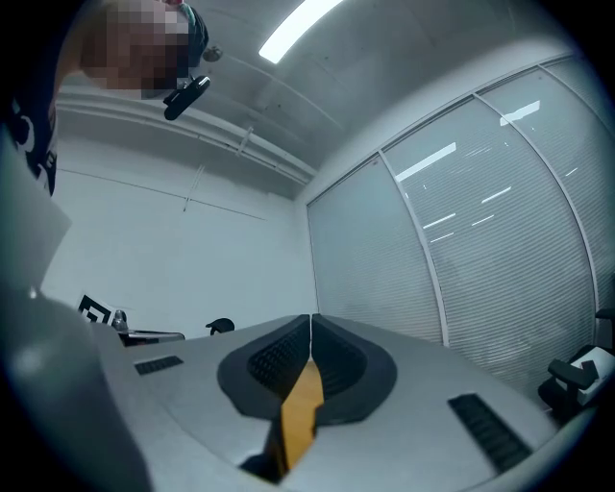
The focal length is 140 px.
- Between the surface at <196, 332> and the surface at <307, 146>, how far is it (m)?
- 2.626 metres
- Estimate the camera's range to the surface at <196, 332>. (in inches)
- 33.5 inches
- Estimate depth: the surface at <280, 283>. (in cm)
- 149.4 centimetres
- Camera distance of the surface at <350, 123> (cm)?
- 150.1 centimetres
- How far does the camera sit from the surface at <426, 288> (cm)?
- 76.4 centimetres
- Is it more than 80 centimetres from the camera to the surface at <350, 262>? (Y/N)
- Y
